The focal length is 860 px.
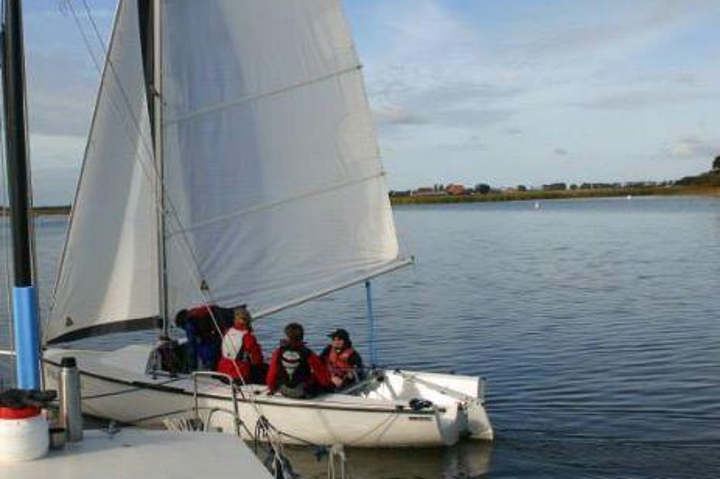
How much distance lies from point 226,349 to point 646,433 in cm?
784

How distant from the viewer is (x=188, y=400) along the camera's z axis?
15.1m

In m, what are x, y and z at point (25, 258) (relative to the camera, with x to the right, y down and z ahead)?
(-3.29, 0.19, 8.20)

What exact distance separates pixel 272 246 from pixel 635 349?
39.8 ft

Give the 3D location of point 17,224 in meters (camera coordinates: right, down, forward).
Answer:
(-3.34, -0.14, 8.12)

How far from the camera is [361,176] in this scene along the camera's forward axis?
17.6 metres

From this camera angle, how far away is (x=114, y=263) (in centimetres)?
1642

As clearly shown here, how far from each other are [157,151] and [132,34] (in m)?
2.35

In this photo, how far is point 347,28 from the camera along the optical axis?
17.0 m

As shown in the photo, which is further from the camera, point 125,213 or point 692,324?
point 692,324

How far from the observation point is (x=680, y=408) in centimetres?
1832

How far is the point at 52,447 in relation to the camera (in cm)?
805

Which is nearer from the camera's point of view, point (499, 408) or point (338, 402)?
point (338, 402)

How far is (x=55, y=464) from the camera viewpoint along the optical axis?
7624 mm

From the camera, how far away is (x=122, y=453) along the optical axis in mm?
8018

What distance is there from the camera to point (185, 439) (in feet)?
28.3

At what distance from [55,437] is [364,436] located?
24.8ft

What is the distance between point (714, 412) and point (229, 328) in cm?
976

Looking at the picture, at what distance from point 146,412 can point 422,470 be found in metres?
5.02

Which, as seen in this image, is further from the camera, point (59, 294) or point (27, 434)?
point (59, 294)

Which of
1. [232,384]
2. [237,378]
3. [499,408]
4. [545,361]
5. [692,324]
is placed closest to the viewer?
[232,384]

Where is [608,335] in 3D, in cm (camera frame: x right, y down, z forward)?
(732, 281, 2662)

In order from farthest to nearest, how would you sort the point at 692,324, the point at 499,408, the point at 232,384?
the point at 692,324
the point at 499,408
the point at 232,384
